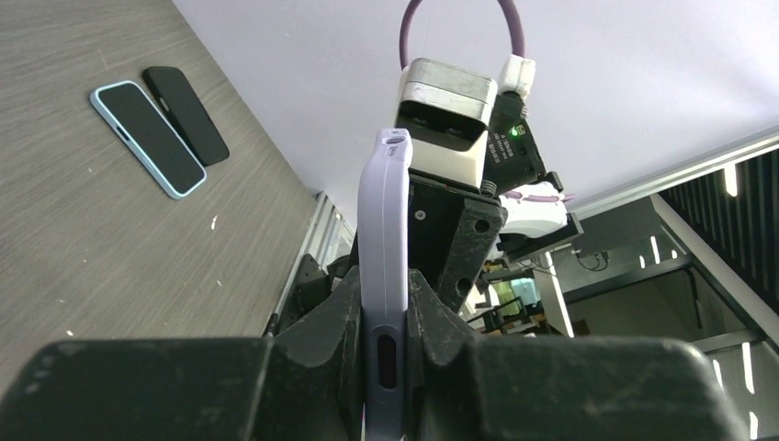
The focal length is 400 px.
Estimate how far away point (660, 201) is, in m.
4.400
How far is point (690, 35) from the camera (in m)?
0.686
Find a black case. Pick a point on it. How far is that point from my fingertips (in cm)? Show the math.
Where the fingertips would meet: at (381, 270), depth ≈ 14.9 cm
Black case: at (171, 91), depth ≈ 56.0 cm
Ahead = object depth - fingertip depth = 56.0 - 14.9 = 41.1 cm
Right of the fingertips ≈ -30.8 cm
Down from the fingertips ≈ -20.4 cm
Straight-line distance = √(ahead² + right² + down²) = √(41.1² + (-30.8)² + (-20.4)²) = 55.3 cm
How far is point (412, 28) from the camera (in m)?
0.697
